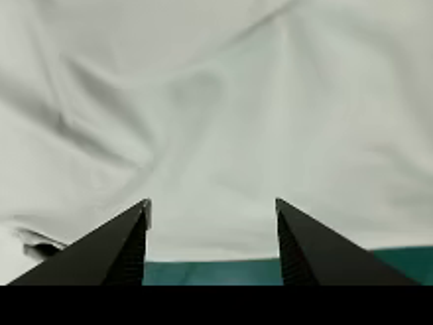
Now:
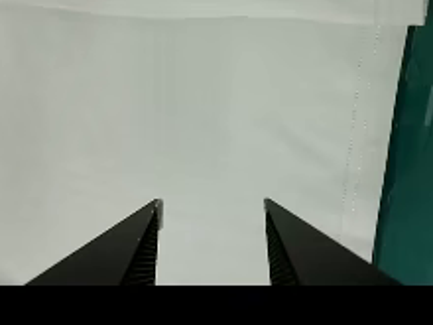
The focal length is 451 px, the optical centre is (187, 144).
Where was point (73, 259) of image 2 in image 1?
on the gripper
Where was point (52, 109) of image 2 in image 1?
[126, 178]
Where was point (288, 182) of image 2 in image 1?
hidden
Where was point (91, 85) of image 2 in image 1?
[163, 166]
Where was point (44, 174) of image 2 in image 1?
hidden
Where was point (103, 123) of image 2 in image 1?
[171, 197]
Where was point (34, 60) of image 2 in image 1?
[113, 137]
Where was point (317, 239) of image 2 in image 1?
on the gripper
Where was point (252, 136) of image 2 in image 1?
hidden
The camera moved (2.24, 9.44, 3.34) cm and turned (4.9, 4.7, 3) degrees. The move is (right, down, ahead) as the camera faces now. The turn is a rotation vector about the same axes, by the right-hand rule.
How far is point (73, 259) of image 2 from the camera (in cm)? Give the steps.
In image 1: it moves with the camera, so can't triangulate
Depth: about 11.8 cm
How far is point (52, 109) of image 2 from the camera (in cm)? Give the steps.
In image 1: (126, 178)
Lens distortion: small
Corrected for the turn = (126, 178) rotated by (-4.9, -4.7, -3) degrees = (90, 222)
Shift in y = 222 - 109 = 113 px
Pixels from centre = 222 - 144 = 78 px
Depth = (focal length * move down - pixels from centre * move ahead) / shift = (451 * 9.44 - 78 * 3.34) / 113 = (4257.44 - 260.52) / 113 = 3996.92 / 113 = 35.4 cm
